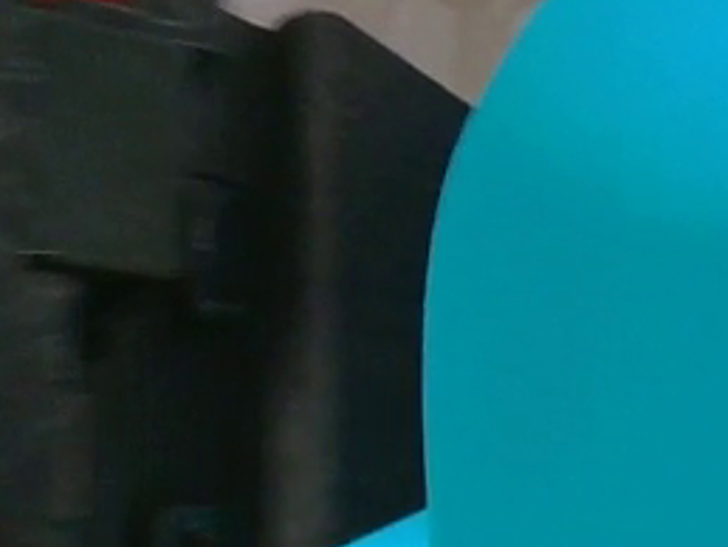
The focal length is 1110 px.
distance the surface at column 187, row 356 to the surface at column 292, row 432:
13 mm
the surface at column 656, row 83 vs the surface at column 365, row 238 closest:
the surface at column 365, row 238
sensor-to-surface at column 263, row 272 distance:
120 mm
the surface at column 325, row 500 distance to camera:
111 mm
